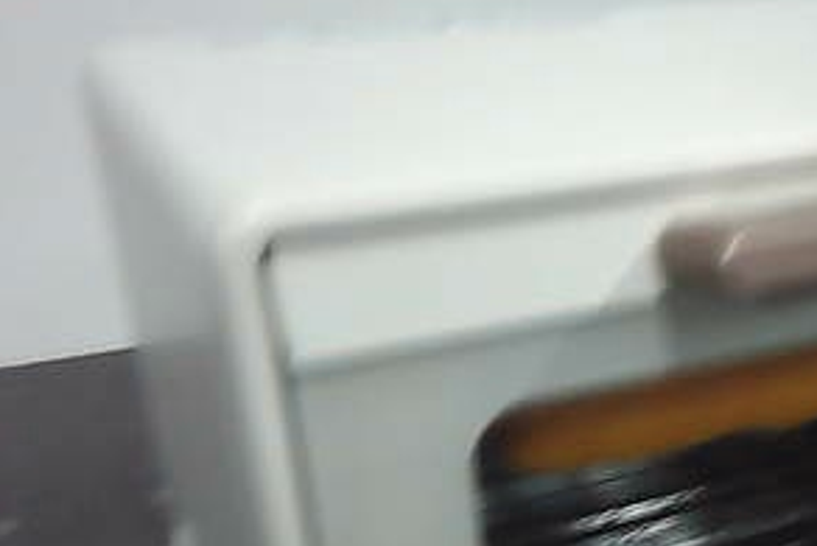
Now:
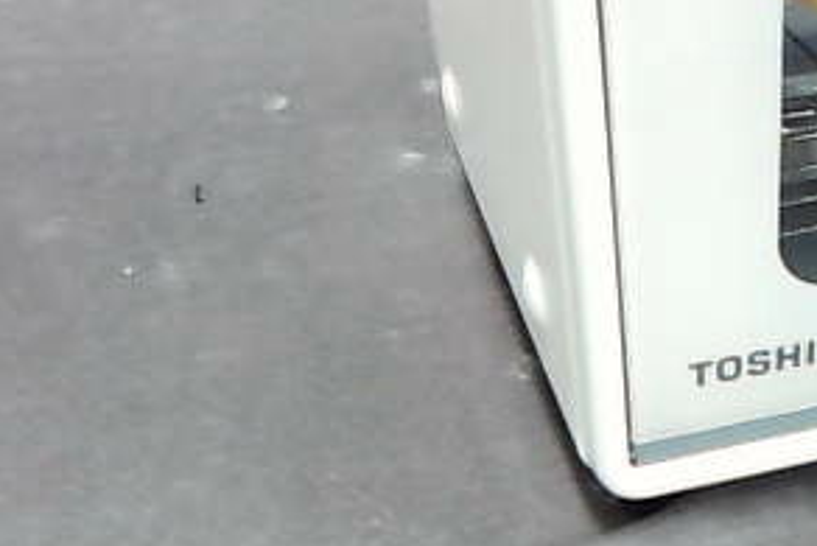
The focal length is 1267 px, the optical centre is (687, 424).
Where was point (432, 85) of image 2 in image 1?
[165, 501]
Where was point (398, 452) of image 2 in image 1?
out of view
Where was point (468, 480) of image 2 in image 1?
out of view
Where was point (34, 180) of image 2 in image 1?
out of view
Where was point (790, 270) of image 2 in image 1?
out of view
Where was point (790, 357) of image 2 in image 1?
out of view
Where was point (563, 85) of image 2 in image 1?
out of view
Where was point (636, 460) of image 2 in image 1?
out of view
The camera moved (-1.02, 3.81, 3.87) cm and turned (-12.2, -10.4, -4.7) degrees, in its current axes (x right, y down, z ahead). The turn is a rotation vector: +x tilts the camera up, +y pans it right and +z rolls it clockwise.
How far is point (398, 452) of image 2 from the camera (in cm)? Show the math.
In image 1: out of view, so can't triangulate
Depth ≈ 33.2 cm
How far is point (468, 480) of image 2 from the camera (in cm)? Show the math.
In image 1: out of view, so can't triangulate
Depth ≈ 32.2 cm
